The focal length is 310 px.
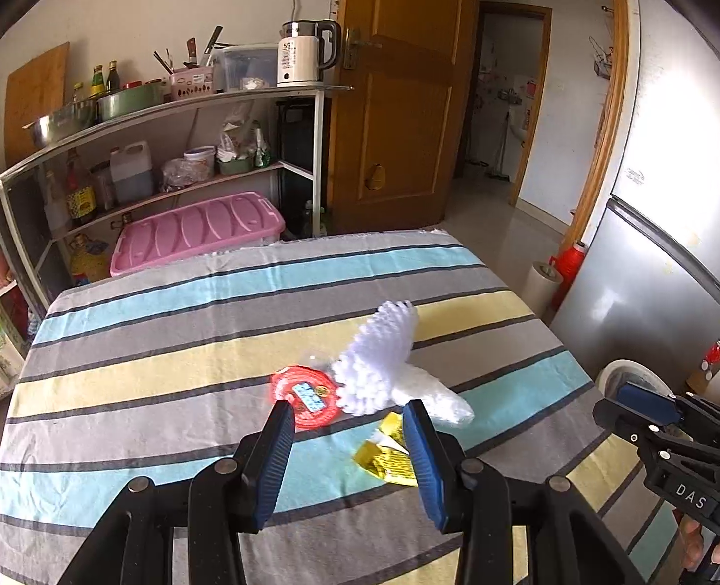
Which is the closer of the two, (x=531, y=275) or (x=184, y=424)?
(x=184, y=424)

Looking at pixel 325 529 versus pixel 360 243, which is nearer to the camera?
pixel 325 529

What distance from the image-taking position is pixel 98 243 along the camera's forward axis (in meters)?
0.829

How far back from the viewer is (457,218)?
1877 mm

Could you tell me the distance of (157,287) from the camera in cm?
28.5

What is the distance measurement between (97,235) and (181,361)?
3.520ft

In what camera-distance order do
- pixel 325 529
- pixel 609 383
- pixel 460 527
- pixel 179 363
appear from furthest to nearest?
pixel 609 383, pixel 179 363, pixel 325 529, pixel 460 527

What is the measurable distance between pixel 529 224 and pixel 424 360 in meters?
2.313

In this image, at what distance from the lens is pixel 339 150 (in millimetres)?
1099

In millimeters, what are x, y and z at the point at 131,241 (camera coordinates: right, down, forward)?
(-700, -181, 741)

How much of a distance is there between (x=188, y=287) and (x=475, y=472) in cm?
31.4

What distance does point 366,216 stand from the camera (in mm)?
1372

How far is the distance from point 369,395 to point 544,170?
262.3cm

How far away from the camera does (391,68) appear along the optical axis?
982 mm

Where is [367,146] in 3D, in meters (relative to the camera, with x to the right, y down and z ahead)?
(0.033, -0.605, 1.156)

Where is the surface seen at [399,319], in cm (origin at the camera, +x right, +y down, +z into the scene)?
(2.9, 2.0, 21.8)

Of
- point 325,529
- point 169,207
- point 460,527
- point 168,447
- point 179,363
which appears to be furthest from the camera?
point 169,207

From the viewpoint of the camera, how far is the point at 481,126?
2830 millimetres

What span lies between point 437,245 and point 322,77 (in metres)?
0.732

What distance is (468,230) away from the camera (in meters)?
1.751

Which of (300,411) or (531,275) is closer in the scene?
(300,411)

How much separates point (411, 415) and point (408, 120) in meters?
1.379

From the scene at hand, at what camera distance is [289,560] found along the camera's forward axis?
0.368 ft
